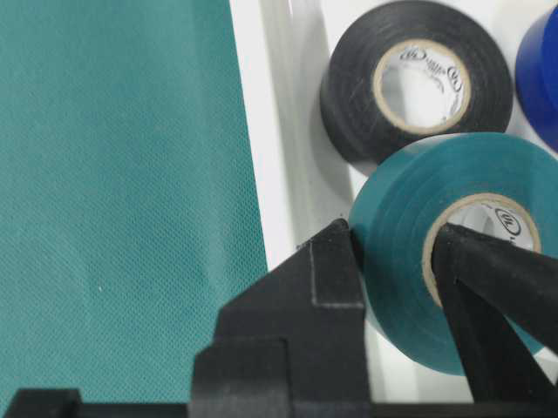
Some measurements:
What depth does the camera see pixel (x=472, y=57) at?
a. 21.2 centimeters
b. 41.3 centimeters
a
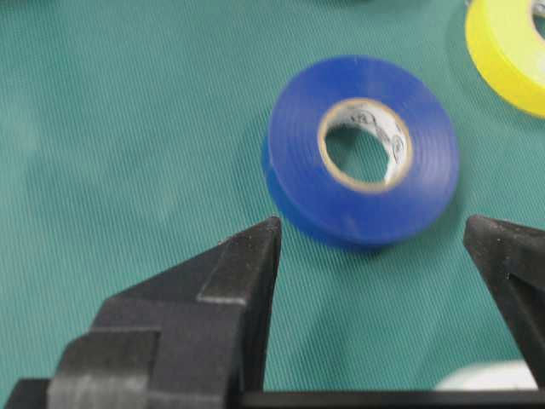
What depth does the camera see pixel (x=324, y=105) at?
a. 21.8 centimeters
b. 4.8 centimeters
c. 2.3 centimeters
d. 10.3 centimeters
a
